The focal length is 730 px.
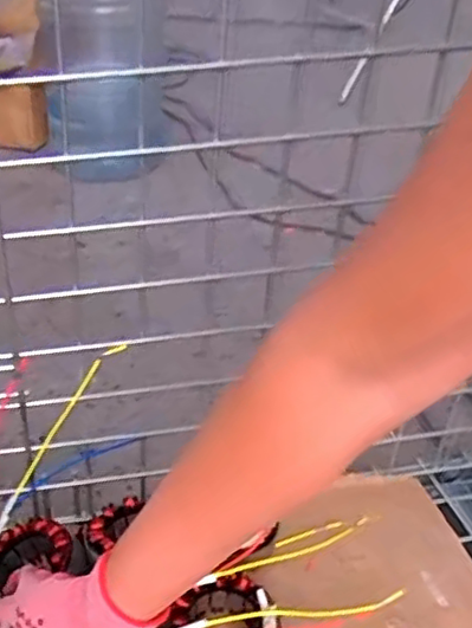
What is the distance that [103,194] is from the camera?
0.502 metres

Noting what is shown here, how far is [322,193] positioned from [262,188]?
4.6 centimetres

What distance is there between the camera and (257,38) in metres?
0.486

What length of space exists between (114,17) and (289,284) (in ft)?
0.759

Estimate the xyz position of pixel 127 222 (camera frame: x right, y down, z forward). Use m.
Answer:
(-0.077, -0.062, 0.517)

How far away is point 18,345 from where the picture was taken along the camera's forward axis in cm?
54.1

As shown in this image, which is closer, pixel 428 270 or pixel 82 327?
pixel 428 270

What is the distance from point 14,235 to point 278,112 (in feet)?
0.637

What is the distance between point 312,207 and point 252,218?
0.045 meters

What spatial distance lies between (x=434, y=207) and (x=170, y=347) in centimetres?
31.9

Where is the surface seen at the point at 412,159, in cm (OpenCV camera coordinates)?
(12.0, -10.6, 56.0)

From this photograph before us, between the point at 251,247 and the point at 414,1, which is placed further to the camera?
the point at 251,247

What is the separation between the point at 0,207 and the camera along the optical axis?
1.580ft

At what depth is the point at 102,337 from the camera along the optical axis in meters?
0.561

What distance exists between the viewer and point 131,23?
45.3 cm

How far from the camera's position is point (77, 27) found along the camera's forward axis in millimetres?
448

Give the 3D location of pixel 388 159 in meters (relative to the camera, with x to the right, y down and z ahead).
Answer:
(0.103, -0.106, 0.556)

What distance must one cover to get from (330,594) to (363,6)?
1.458 ft

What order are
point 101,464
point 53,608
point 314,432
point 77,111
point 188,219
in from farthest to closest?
point 101,464
point 188,219
point 77,111
point 53,608
point 314,432

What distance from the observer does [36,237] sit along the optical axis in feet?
1.651

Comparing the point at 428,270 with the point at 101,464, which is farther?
the point at 101,464

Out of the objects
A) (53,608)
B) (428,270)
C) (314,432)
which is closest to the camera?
(428,270)

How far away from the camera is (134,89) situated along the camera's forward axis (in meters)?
0.473
